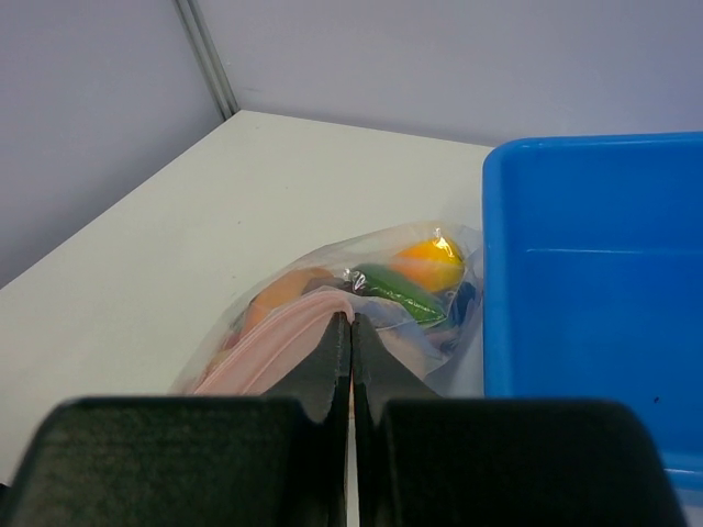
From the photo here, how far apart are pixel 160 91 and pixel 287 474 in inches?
33.76

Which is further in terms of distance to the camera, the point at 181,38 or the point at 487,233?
the point at 181,38

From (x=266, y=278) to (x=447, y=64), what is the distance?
380 mm

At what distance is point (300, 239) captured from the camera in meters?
0.556

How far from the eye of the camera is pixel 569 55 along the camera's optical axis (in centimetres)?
50.3

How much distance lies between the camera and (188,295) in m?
0.519

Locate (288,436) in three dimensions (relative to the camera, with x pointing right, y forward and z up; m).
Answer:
(-0.006, 0.038, -0.015)

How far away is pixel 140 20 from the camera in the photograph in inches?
27.05

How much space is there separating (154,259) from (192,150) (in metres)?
0.280

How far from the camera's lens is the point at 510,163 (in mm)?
408

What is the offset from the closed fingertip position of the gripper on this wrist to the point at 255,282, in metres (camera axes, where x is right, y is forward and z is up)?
(-0.119, 0.366, 0.002)

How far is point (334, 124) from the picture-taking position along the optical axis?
749mm

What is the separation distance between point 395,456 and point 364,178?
2.001ft

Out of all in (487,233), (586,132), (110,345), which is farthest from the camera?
(586,132)

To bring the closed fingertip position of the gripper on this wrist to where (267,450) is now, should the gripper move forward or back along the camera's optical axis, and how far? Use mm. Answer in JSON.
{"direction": "back", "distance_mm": 117}

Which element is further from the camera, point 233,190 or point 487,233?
point 233,190

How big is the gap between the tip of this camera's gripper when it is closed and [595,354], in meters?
0.320

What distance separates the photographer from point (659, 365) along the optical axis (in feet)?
1.191

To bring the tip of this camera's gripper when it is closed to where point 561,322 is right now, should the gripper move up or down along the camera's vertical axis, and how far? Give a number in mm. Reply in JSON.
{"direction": "down", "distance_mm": 32}

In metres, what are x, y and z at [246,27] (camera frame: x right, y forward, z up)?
(-0.183, 0.715, 0.403)

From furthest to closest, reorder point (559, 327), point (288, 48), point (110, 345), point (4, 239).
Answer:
point (288, 48) > point (4, 239) > point (110, 345) > point (559, 327)

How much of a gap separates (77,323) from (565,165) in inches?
22.57

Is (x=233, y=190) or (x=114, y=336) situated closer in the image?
(x=114, y=336)

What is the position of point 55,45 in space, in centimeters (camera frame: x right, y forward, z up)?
(-42.5, 60.1, 31.5)

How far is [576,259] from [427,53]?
34.4cm

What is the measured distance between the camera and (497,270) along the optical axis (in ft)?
1.010

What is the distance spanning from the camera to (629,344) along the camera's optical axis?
381 millimetres
